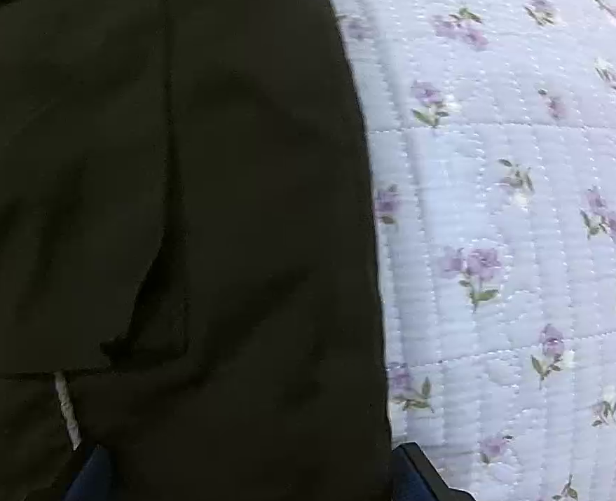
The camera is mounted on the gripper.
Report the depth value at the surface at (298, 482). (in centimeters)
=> 10.2 cm
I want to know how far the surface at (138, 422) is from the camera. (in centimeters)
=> 10.2 cm
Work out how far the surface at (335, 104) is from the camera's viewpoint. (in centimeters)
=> 11.1 cm
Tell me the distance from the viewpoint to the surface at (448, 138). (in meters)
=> 0.128 m
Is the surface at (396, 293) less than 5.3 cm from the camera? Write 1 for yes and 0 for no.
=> 0
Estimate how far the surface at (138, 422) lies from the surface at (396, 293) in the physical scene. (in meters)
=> 0.082 m
